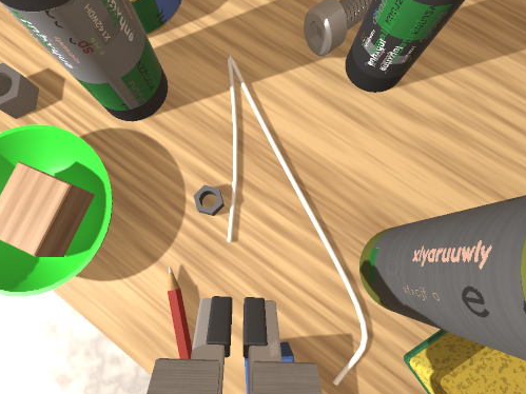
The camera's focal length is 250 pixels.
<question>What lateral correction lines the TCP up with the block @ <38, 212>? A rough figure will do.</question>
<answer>Left 132 mm</answer>
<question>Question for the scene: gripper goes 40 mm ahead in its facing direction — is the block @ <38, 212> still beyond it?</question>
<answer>Yes</answer>
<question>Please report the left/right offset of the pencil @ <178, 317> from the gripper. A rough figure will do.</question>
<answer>Left 42 mm</answer>
